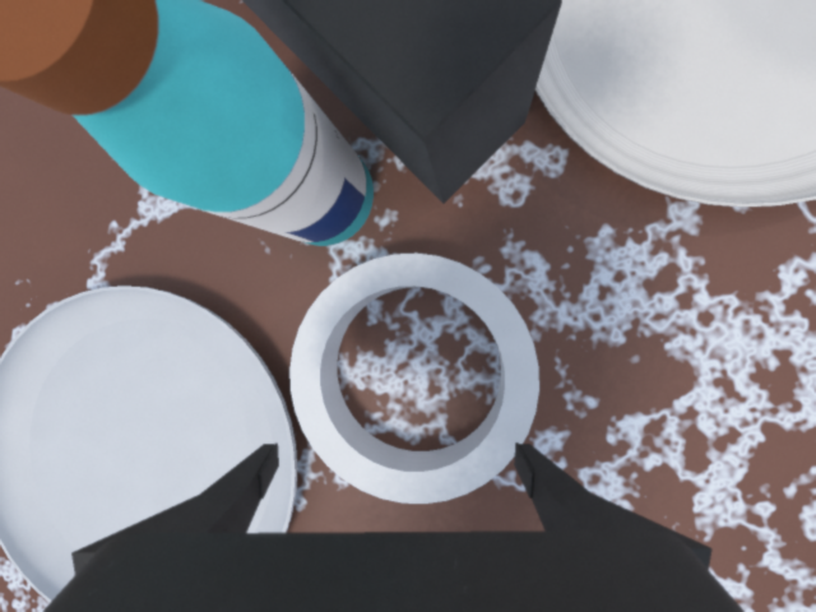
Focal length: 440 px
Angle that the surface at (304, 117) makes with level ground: 89 deg
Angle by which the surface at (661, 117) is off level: 0 deg
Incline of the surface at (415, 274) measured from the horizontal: 0 deg
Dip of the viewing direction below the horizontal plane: 82 deg
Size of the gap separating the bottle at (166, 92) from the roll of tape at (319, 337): 17 mm
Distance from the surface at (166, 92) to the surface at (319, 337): 115 mm
